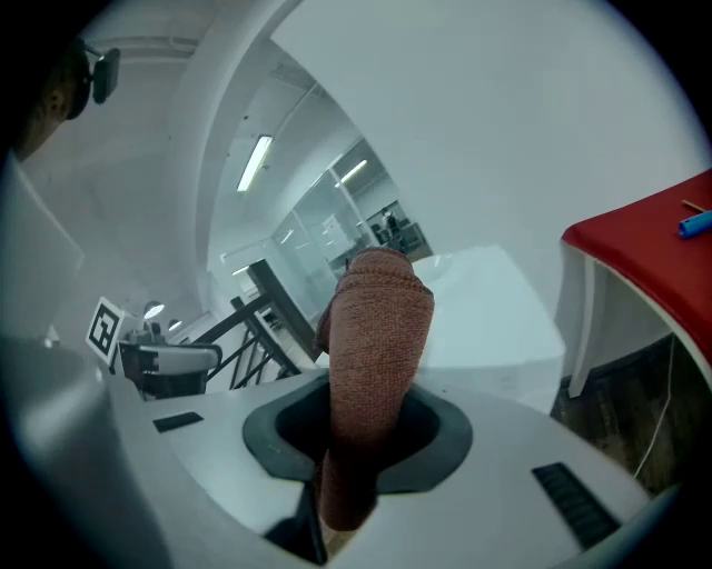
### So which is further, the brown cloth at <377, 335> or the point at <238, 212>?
point at <238, 212>

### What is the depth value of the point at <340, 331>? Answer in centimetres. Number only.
7

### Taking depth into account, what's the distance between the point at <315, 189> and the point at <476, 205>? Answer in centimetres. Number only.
317

